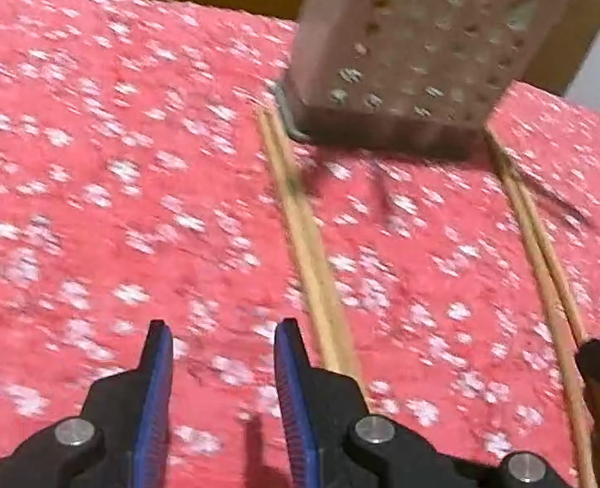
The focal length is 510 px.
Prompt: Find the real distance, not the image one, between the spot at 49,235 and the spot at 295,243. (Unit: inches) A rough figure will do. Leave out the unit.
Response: 4

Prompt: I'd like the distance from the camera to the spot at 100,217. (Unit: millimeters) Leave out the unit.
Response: 198

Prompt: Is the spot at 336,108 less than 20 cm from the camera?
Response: No

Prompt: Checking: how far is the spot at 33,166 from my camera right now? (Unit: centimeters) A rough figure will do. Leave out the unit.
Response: 20

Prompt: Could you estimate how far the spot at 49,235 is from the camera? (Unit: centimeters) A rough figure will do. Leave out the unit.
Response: 18

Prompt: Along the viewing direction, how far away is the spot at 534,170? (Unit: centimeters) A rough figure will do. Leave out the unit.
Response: 34

